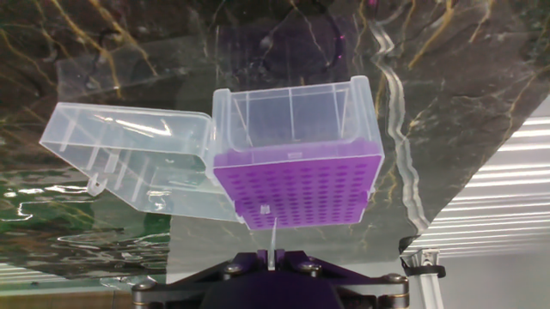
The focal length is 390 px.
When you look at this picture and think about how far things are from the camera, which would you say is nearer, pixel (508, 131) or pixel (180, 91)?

pixel (180, 91)

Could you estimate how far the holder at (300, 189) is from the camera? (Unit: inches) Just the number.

8.4

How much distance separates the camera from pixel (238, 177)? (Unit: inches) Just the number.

7.6

